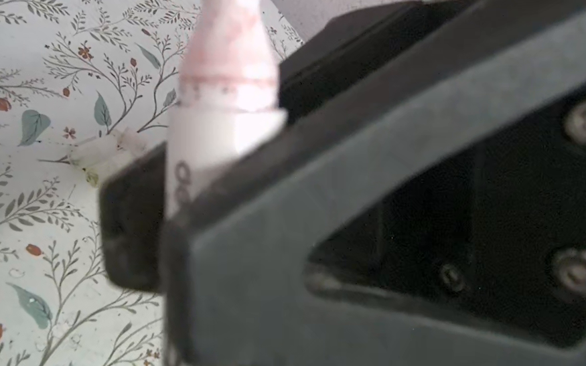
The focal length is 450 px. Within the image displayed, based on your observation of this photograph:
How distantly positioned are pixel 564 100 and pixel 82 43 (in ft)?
1.238

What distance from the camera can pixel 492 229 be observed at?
86 mm

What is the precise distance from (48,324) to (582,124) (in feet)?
0.849

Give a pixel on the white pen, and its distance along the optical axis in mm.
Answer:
(223,94), 52 mm

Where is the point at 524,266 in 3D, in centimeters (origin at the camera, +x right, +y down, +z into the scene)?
(3.6, 1.2, 8.3)

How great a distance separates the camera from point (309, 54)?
9.6 cm

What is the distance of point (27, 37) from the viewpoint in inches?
12.70

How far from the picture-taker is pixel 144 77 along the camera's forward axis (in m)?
0.392

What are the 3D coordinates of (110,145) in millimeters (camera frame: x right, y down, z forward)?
(-139, -26, 318)

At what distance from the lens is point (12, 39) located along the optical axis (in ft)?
1.022

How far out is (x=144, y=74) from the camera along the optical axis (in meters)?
0.396

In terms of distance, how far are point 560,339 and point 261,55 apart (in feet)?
0.199

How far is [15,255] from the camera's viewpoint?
24.3cm

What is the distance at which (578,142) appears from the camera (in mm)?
75
